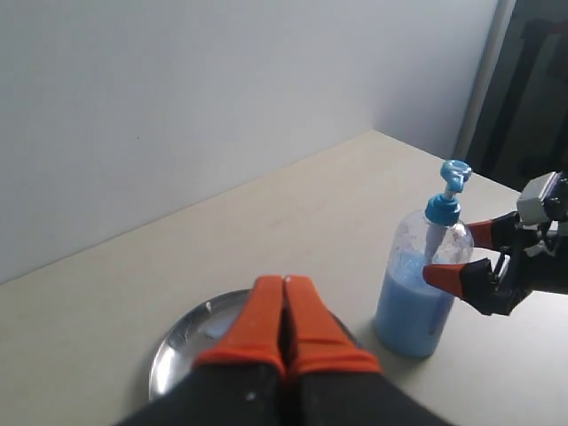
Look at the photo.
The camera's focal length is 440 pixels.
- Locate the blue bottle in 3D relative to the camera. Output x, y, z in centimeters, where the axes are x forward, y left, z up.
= 52.0, -15.5, -13.9
